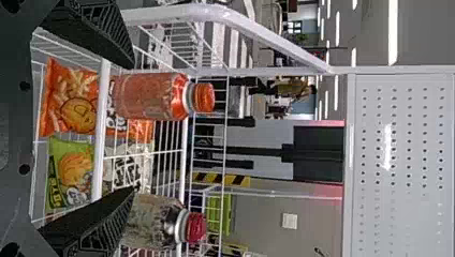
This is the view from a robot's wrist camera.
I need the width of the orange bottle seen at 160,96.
5.9 cm.

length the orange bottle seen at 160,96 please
13.1 cm.

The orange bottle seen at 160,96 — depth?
28.6 cm.

